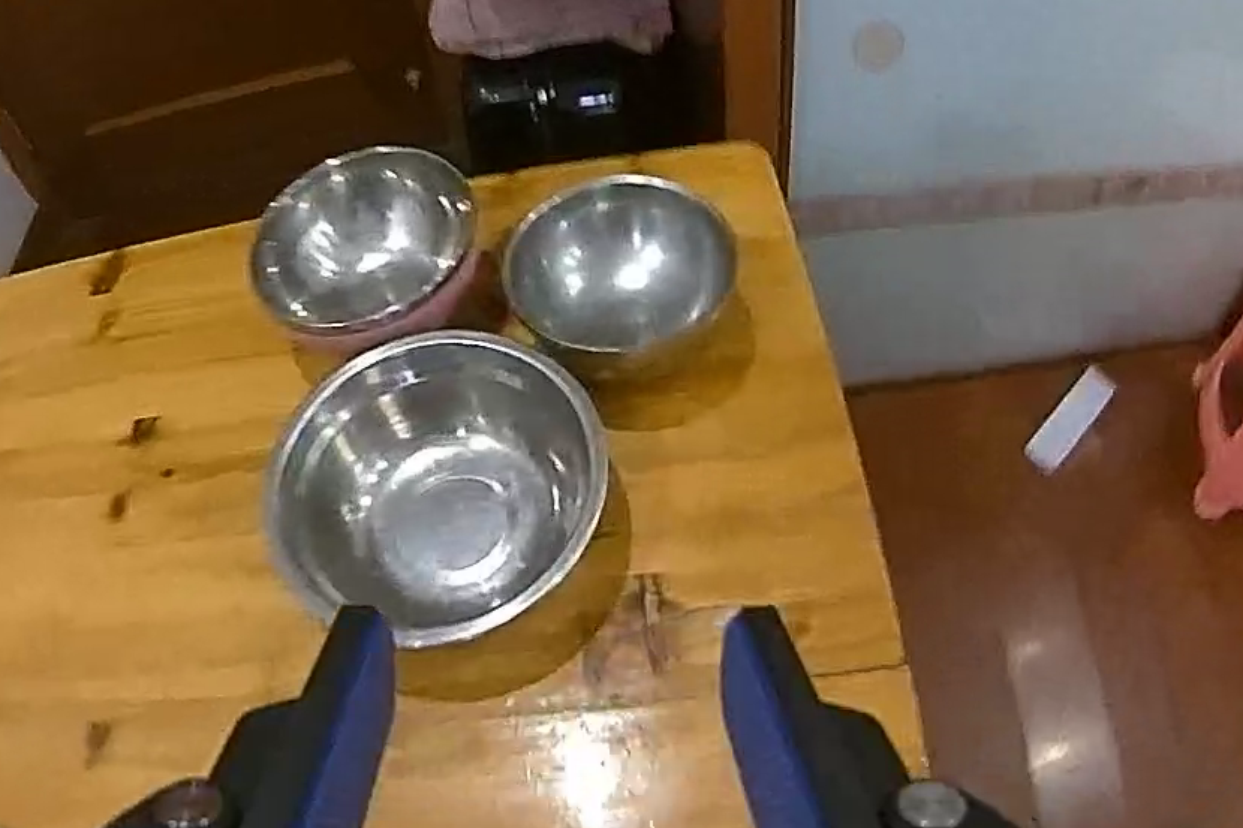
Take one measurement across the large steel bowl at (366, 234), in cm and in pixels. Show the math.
Actual size ~ 12.1 cm
Edge pixels: (258, 294), (466, 184)
Apparent size = sqrt((466 - 258)**2 + (294 - 184)**2) = 235 px
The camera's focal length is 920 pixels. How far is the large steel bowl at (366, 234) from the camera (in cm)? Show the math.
Distance = focal length * actual size / apparent size = 920 * 12.1 / 235 = 47.4 cm
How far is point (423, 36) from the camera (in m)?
1.428
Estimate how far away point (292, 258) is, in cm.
47.1
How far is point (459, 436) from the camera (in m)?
0.430
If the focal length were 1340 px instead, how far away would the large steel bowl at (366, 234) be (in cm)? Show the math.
Distance = focal length * actual size / apparent size = 1340 * 12.1 / 235 = 69.0 cm
